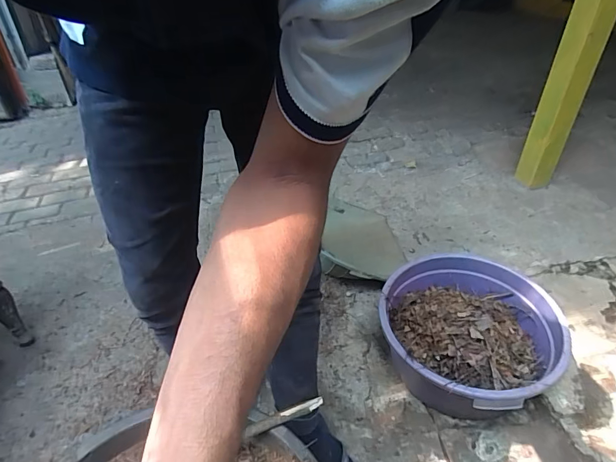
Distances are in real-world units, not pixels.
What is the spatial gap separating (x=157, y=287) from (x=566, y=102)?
5.808ft

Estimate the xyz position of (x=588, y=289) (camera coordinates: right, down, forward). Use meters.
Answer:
(0.953, 0.197, 1.360)

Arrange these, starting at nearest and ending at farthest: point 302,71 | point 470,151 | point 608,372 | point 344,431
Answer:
point 302,71, point 344,431, point 608,372, point 470,151

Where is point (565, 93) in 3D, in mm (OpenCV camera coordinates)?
(1054, -562, 1637)

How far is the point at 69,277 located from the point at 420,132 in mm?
1983

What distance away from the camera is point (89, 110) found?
1.723ft

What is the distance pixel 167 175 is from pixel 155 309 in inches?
8.96

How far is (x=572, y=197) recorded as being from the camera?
1.849 meters

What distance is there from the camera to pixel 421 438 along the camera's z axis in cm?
96.7

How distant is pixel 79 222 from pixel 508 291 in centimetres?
173.9

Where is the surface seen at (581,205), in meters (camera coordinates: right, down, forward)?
(1.221, -0.113, 1.784)

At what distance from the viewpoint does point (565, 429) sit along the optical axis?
979 mm

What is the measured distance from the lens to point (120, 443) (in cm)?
76.7

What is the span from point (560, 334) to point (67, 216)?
1966 millimetres

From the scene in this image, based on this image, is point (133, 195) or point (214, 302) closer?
point (214, 302)

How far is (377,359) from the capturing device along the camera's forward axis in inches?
45.25

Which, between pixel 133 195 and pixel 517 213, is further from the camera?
pixel 517 213

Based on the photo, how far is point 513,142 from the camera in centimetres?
227.5

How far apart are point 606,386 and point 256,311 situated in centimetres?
120.5

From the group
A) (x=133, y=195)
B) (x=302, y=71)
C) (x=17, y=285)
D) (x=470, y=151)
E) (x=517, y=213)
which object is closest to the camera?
(x=302, y=71)

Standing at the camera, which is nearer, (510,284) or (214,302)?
(214,302)

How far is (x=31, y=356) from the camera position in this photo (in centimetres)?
120.4

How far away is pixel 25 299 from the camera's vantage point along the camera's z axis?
139.3 cm
